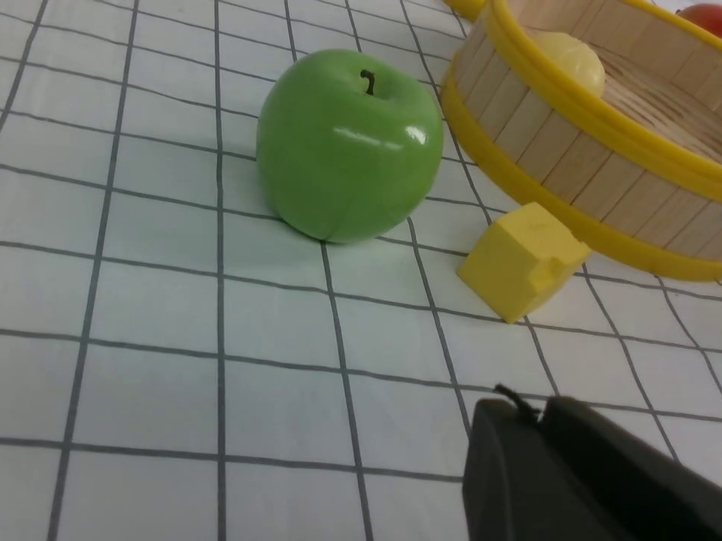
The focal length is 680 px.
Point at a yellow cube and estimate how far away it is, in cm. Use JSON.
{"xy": [527, 256], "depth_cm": 28.6}
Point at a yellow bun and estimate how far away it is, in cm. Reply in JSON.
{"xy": [567, 51], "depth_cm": 37.2}
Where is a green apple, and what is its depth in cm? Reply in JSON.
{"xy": [350, 121], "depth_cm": 26.2}
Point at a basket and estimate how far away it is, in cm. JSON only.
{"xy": [624, 160], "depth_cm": 33.0}
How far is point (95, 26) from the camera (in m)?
0.370
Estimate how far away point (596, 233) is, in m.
0.358
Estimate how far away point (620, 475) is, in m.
0.092
